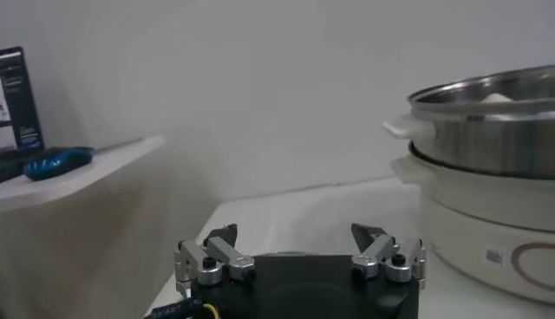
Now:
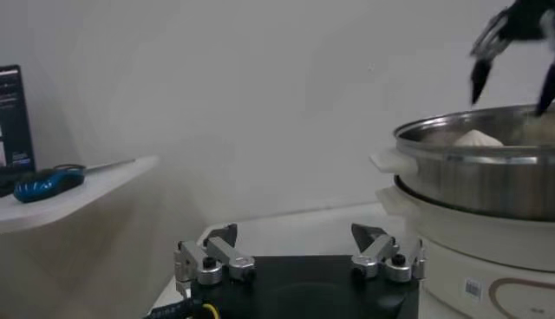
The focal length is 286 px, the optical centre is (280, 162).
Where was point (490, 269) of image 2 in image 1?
[514, 234]
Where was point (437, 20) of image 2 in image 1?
out of view
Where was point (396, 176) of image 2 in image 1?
[411, 144]
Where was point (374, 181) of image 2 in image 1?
[387, 152]
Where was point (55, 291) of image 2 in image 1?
[73, 271]
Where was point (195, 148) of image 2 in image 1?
[202, 127]
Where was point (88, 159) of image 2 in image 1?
[95, 140]
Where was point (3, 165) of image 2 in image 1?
[14, 148]
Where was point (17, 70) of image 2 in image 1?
[20, 52]
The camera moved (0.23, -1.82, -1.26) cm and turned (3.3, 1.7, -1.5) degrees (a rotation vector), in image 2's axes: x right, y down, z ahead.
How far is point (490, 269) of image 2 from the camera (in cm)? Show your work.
Match in image 1: (514, 234)
Lens distortion: small
Corrected for the turn = (514, 234) rotated by (-3.3, -1.7, 1.5) degrees = (502, 256)
Parallax in y = 256 - 269 = -13 px
Pixels from centre = 256 - 162 = 94 px
Depth = (focal length * move down - pixels from centre * move ahead) / parallax = (286 * (-1.82) - 94 * (-1.26)) / (-13) = (-520.52 - (-118.44)) / (-13) = -402.08 / (-13) = 30.9 cm
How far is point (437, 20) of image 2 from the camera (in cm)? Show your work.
Match in image 1: out of view, so can't triangulate
Estimated depth ~ 61.4 cm
